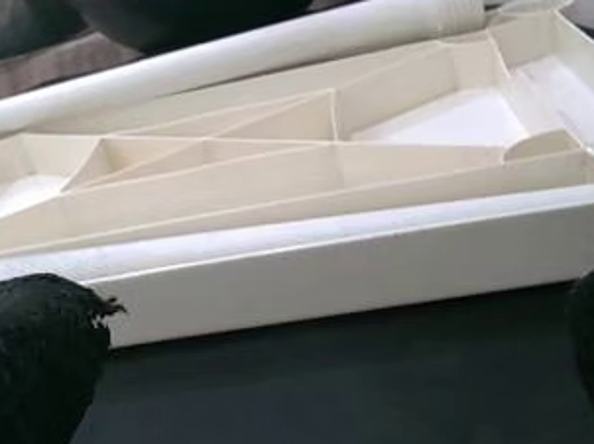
Estimate depth: pixel x=429, y=374.
About 29.0 cm.
Estimate depth: pixel x=528, y=112.
About 45.1 cm.
Estimate depth: pixel x=535, y=207.
About 31.0 cm.
Estimate depth: pixel x=475, y=85.
About 52.7 cm.
